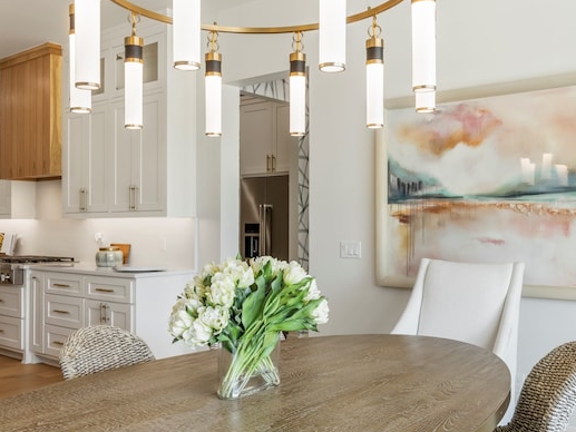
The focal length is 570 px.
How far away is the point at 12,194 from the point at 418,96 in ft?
17.9

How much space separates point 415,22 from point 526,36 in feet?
6.02

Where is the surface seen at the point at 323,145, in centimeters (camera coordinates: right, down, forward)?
(25, -50, 400)

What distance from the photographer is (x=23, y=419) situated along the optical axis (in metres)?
1.39

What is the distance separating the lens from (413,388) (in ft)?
5.58

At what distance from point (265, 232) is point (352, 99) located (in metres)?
2.22

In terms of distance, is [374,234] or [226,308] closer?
[226,308]

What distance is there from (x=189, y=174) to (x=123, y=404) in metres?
3.41

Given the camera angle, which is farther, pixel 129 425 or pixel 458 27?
pixel 458 27

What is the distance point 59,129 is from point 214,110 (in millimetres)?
3991

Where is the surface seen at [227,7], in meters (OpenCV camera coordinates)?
(-0.47, -1.65, 4.49)

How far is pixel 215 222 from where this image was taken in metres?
4.63

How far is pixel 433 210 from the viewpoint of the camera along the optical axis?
3.41 m

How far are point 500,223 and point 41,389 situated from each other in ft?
8.07

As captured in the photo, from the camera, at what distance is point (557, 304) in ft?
9.77

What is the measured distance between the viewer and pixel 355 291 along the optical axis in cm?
380

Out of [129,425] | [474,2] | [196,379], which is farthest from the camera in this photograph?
[474,2]

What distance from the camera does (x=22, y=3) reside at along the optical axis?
4.41m

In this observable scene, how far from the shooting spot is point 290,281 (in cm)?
155

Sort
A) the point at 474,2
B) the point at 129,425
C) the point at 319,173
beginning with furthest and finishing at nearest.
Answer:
the point at 319,173 > the point at 474,2 > the point at 129,425

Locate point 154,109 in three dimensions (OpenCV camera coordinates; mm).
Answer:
(-1097, -874, 4692)

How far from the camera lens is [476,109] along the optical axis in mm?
3259
